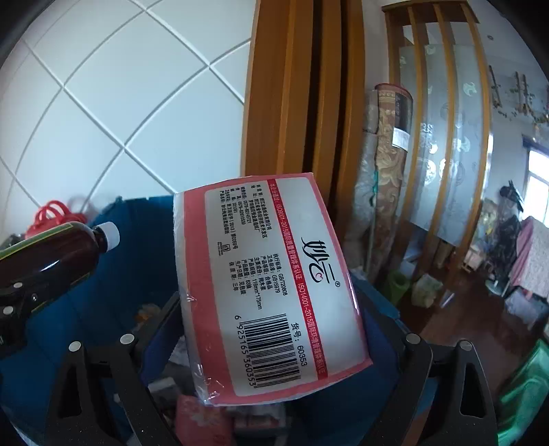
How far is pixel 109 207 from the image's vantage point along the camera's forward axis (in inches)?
14.28

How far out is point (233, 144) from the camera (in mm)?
730

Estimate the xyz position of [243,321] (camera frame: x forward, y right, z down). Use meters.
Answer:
(0.090, -0.013, 0.039)

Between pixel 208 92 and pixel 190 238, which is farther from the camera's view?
pixel 208 92

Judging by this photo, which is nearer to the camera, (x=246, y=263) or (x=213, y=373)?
(x=213, y=373)

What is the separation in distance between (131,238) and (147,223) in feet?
0.190

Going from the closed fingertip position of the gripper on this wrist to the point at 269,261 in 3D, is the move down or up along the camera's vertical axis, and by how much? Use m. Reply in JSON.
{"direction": "up", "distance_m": 0.023}

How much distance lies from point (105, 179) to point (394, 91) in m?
1.295

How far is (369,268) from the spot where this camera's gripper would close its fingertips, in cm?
114.3

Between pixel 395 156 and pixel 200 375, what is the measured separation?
112.2 cm

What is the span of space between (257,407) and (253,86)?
83.0 centimetres

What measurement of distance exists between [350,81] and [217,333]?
969 mm

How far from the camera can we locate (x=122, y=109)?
1.613 ft

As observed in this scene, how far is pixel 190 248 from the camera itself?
105 mm

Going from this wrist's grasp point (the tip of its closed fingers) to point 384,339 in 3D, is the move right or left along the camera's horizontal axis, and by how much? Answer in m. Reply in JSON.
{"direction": "right", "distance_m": 0.045}

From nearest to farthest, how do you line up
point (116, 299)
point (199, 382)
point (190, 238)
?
point (199, 382)
point (190, 238)
point (116, 299)

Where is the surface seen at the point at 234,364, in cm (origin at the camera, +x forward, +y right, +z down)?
(8.1, -1.7, 5.8)

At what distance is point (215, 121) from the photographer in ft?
2.176

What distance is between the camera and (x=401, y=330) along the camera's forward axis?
7.0 centimetres

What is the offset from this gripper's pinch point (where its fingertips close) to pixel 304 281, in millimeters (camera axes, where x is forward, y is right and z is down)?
(-30, 14, -14)

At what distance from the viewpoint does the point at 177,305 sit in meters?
0.092

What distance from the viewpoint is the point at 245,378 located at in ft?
0.256

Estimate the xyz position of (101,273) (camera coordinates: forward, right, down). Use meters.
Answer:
(0.298, -0.320, 0.074)

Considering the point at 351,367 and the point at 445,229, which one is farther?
the point at 445,229

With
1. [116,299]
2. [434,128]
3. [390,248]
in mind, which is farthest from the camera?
[390,248]

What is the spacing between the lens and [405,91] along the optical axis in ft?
2.409
